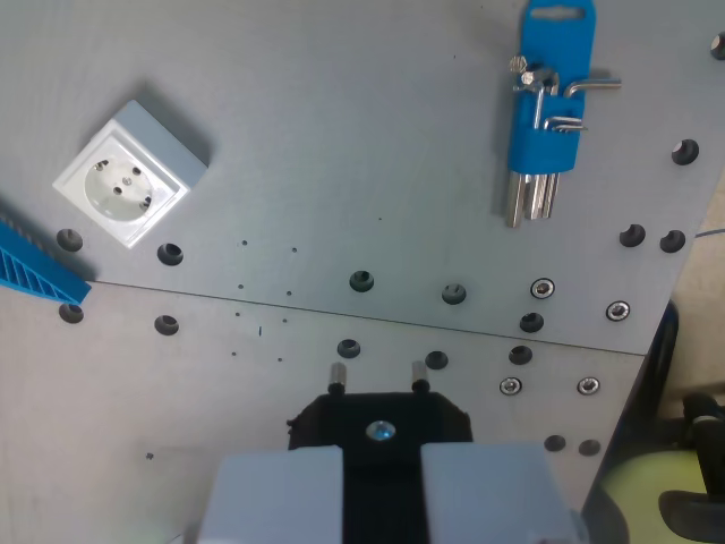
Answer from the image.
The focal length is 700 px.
Turning the picture 90 degrees clockwise into portrait, which half would hold the white socket, the top or bottom? -> Top.
With pixel x increasing to the right, is the image centre's x minus the white socket's x-coordinate positive or negative? -> Positive.
